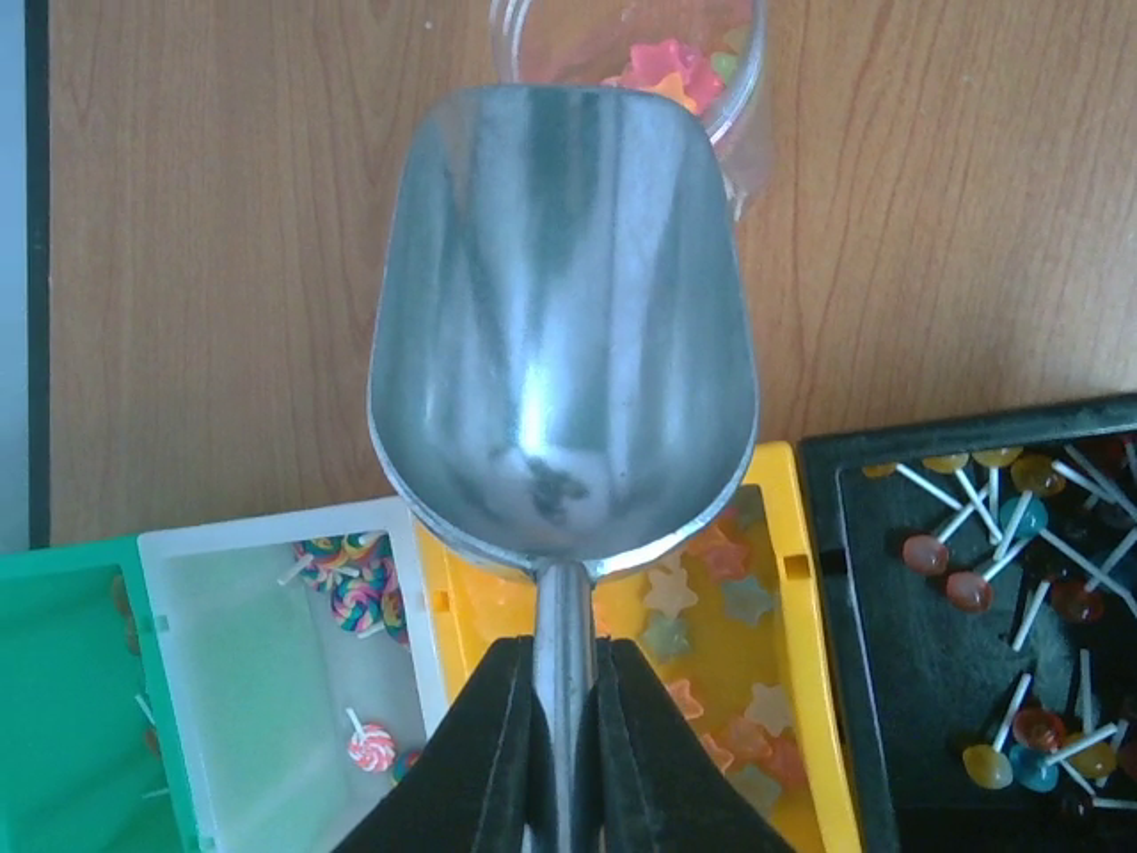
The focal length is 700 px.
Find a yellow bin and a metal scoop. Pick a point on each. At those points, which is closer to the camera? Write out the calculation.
Yellow bin: pixel (752, 665), depth ≈ 27.2 cm
Metal scoop: pixel (565, 381), depth ≈ 10.6 cm
Compare the depths: 10.6 < 27.2
Closer to the camera: metal scoop
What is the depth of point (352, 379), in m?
0.319
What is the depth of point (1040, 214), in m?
0.234
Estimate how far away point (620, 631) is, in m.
0.287
